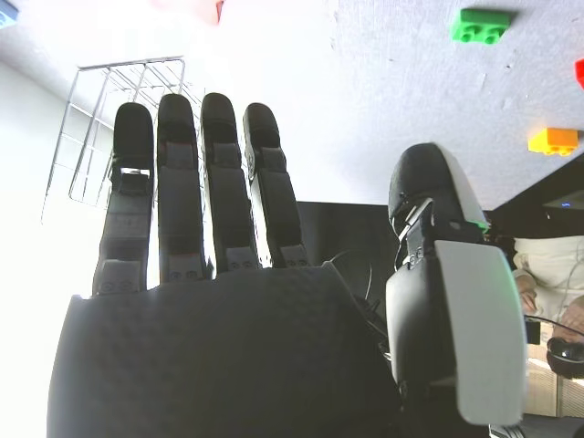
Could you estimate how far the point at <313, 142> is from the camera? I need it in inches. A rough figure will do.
The camera is 15 inches from the point at <313, 142>.
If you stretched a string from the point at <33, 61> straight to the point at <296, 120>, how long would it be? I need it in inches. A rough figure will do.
Best guess: 11 inches.
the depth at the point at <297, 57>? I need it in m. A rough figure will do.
About 0.25 meters from the camera.
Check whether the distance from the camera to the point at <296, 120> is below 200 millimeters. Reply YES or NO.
NO
